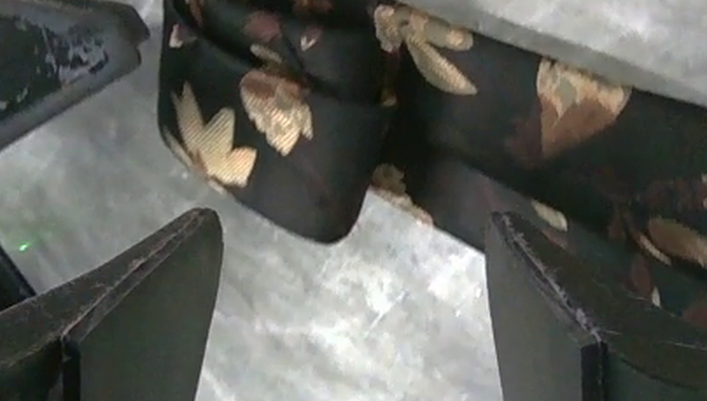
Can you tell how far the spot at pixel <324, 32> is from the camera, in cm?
17.3 centimetres.
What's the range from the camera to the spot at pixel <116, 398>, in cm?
9.6 centimetres.
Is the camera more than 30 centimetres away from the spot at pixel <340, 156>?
No.
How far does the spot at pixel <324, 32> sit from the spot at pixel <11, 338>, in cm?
10.7 centimetres.
